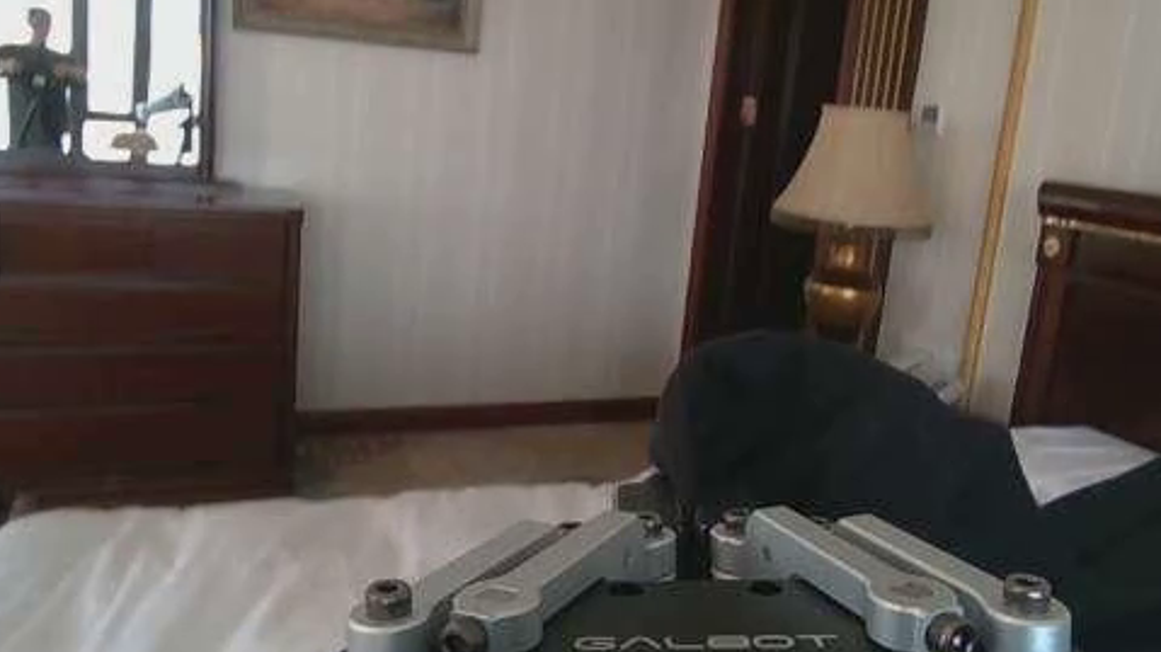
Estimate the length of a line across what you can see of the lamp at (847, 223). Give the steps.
Physical size: about 57.7 cm
Opposite edges: (806, 306), (903, 111)
Size in the image = sqrt((903 - 806)^2 + (306 - 111)^2) = 218 px
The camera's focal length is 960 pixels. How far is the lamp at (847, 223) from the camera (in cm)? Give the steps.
Depth = focal length * physical size / size in the image = 960 * 57.7 / 218 = 254.1 cm
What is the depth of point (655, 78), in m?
3.677
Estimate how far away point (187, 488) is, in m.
2.751
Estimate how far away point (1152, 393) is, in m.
1.985
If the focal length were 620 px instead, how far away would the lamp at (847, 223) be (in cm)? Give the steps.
Depth = focal length * physical size / size in the image = 620 * 57.7 / 218 = 164.1 cm
